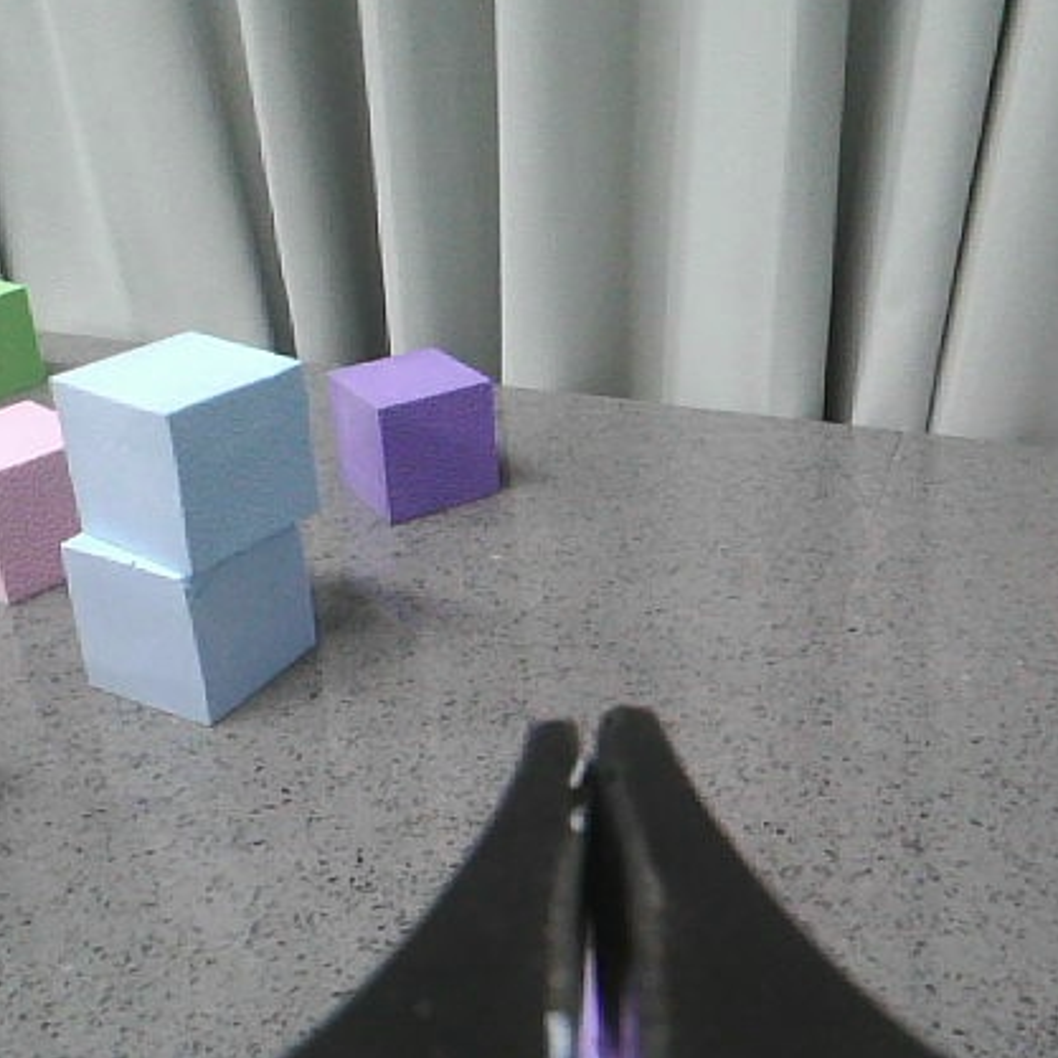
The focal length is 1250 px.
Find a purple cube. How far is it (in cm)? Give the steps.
Location: (414, 422)
Opposite edges: (404, 355), (430, 510)
Size in pixels = √((430 - 404)² + (510 - 355)²) = 157 px
Physical size ≈ 7.8 cm
Depth = focal length · physical size / size in pixels = 1250 · 7.8 / 157 = 62.1 cm
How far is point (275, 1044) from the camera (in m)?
0.325
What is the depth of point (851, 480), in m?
0.620
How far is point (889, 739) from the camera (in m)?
0.434
